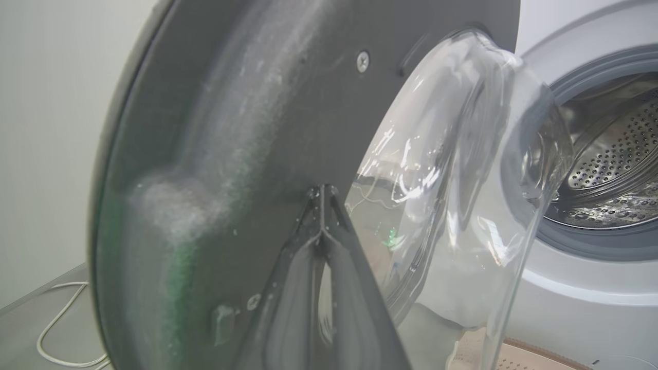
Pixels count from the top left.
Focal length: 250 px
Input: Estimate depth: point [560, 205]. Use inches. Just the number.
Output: 17.5
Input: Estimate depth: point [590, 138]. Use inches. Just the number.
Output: 14.9
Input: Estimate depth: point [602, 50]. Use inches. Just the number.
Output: 12.6
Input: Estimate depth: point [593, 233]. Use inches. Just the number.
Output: 17.0
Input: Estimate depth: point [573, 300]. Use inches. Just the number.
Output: 17.4
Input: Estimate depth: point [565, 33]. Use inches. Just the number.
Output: 13.0
